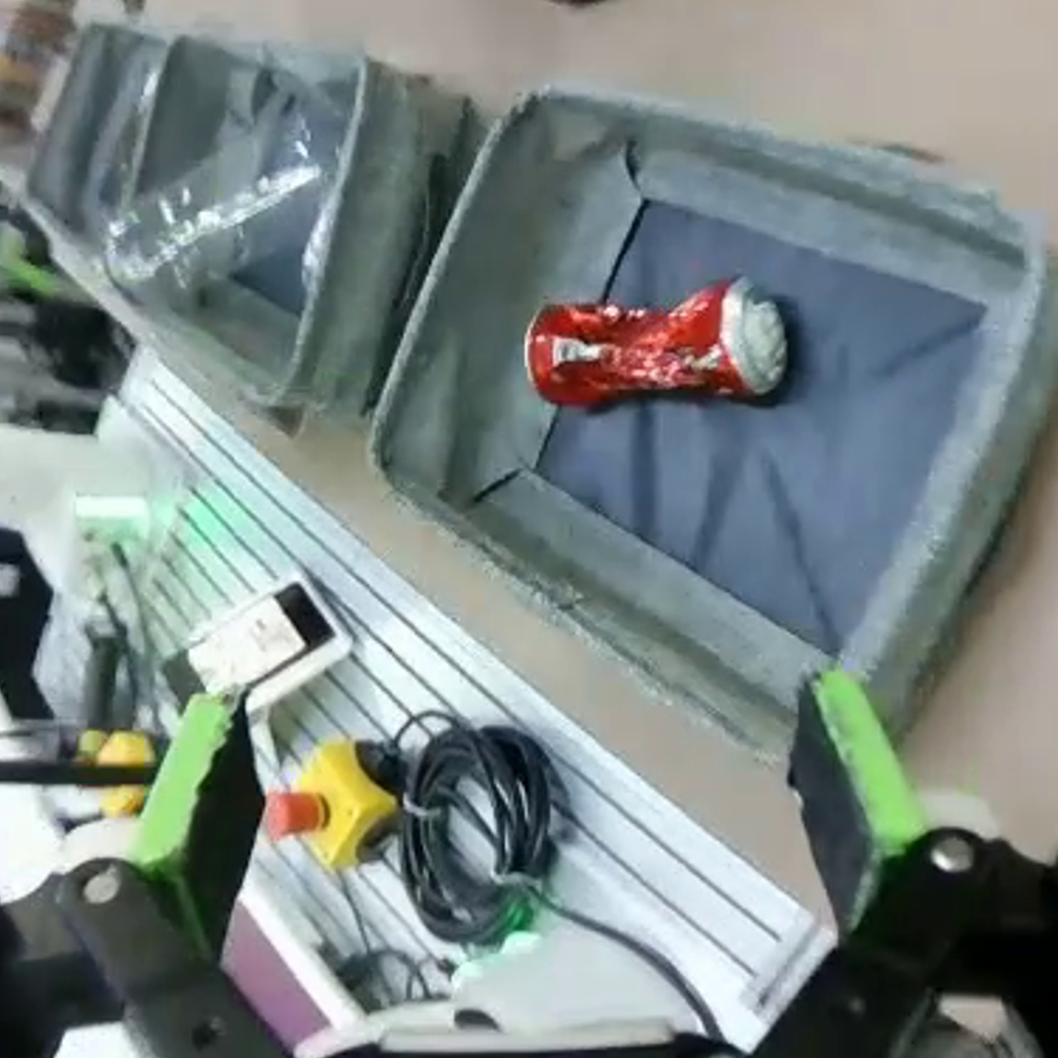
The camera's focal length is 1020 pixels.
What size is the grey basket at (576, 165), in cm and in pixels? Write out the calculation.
Physical size ≈ 22.2 cm
Opposite edges: (608, 649), (822, 148)
Apparent size = sqrt((822 - 608)^2 + (649 - 148)^2) = 545 px
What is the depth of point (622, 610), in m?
0.460
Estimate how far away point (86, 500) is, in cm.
103.5
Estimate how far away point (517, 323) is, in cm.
54.9
